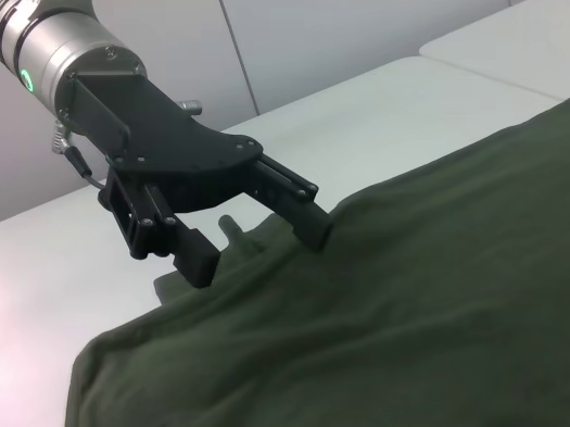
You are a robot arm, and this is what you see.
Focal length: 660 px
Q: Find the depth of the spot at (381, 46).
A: Roughly 34.9 inches.
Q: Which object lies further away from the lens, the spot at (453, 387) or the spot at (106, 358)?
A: The spot at (106, 358) is more distant.
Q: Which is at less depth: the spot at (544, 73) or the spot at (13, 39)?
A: The spot at (13, 39) is nearer.
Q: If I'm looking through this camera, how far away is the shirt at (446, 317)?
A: Roughly 15.9 inches.
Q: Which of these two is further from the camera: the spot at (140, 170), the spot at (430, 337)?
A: the spot at (430, 337)
